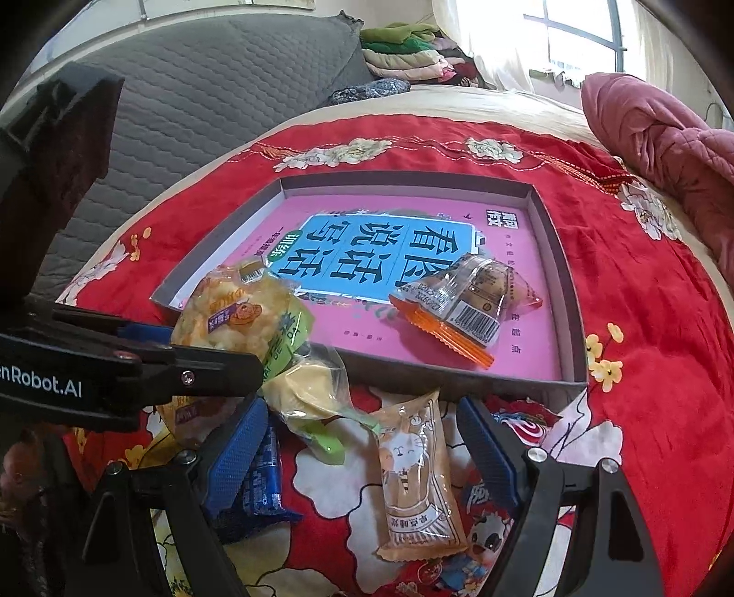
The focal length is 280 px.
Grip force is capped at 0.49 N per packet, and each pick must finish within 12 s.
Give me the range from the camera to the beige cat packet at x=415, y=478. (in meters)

The distance between the lens and the beige cat packet at x=415, y=478 is 0.097 m.

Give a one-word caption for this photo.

Snacks

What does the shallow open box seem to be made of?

Cardboard

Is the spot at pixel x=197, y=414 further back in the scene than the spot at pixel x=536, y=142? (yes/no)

No

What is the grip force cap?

0.49 N

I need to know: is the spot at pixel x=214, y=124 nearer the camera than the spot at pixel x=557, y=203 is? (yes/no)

No

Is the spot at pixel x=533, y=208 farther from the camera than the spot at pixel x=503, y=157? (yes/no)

No

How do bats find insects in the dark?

Many bats use echolocation, making calls and listening for the echoes.

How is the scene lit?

Daylight comes in through a bright window at the back of the room.

